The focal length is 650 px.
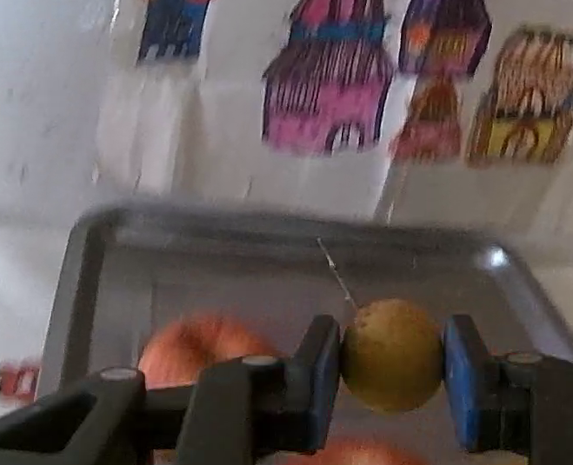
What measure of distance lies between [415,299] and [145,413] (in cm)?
33.3

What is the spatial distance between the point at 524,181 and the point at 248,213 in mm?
199

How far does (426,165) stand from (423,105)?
0.043 metres

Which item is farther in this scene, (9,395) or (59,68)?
(59,68)

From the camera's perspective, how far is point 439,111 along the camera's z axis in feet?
1.307

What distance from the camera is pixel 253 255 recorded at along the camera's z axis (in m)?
0.419

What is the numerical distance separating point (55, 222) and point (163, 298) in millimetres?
102

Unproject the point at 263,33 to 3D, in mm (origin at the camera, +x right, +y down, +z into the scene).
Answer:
(-16, -117, 368)

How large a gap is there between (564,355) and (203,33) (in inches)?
11.61

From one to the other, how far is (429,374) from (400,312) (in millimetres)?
16

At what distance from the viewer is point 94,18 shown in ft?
1.158

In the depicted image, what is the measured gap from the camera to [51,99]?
374 mm

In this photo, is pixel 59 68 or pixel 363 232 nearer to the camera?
pixel 59 68

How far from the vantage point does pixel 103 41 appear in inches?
14.22

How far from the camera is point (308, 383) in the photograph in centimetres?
11.3

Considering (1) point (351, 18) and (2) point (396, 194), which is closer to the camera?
(1) point (351, 18)

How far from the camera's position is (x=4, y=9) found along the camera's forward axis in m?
0.341

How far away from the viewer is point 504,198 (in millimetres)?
447

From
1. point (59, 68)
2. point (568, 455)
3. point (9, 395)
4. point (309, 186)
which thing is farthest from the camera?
point (309, 186)

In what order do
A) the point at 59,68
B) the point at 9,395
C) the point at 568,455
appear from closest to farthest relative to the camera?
1. the point at 568,455
2. the point at 9,395
3. the point at 59,68

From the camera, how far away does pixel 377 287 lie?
1.375 ft

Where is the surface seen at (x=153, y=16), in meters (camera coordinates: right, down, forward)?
(-0.081, -0.124, 0.356)

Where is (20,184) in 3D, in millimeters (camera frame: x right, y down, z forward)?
(-177, -28, 400)
